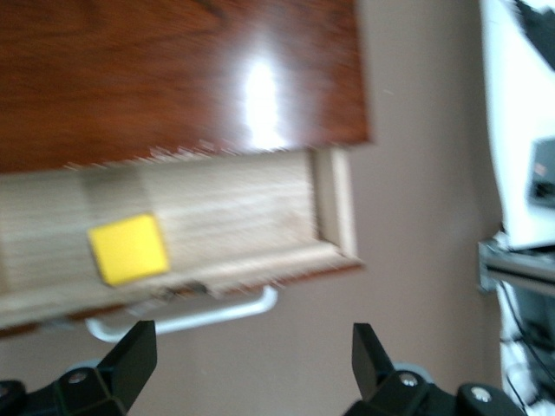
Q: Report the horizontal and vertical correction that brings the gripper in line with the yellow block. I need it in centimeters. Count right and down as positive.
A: (-12.1, -1.2)
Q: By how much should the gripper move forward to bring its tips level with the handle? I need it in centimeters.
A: 15.1
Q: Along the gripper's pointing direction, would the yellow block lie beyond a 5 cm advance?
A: Yes.
